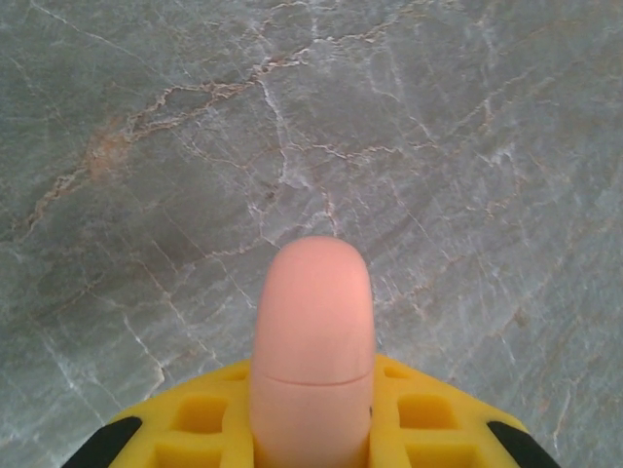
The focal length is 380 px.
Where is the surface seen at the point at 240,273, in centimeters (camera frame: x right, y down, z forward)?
(-2.4, 1.4, 14.3)

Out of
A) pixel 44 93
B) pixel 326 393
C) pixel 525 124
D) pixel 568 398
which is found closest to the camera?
pixel 326 393

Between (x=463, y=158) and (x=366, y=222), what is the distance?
76 mm

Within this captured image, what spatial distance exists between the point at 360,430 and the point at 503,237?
7.94 inches

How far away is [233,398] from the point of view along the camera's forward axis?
66 millimetres

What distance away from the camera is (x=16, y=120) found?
4.26 inches

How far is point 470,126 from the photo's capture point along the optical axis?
0.209 metres

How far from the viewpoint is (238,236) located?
5.59 inches

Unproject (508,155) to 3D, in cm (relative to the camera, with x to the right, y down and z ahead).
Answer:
(12.1, -4.7, 22.7)

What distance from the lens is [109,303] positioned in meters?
0.120

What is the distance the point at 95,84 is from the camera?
4.66 inches

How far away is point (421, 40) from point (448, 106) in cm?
3.6

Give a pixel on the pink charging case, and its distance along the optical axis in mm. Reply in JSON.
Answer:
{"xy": [313, 341], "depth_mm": 57}

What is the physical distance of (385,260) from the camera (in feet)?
0.585

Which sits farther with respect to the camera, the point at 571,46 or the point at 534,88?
the point at 571,46

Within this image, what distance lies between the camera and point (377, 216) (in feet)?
0.576

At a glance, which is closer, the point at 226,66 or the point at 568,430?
the point at 226,66
